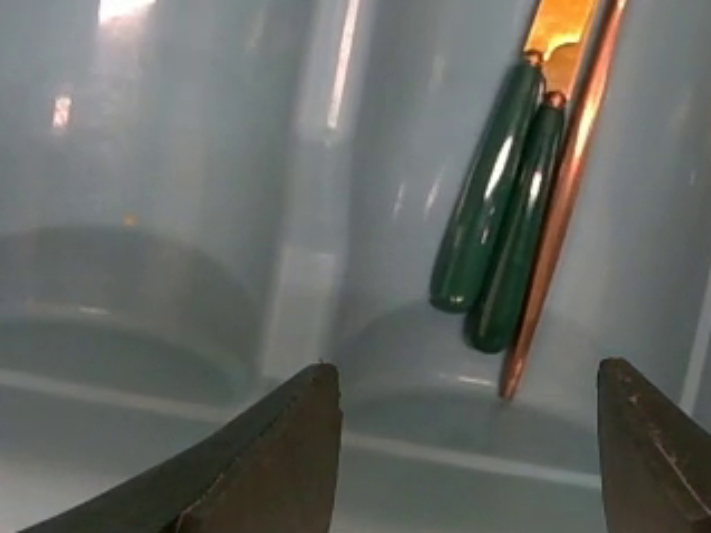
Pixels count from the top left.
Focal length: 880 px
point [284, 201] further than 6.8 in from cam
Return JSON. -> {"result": true}
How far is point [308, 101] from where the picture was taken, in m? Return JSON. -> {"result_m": 0.216}
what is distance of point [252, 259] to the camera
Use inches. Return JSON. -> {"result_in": 11.3}
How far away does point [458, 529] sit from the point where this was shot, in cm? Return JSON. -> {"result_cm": 21.3}
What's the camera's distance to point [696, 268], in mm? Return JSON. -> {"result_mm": 242}
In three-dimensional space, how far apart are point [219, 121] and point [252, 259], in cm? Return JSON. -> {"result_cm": 4.5}
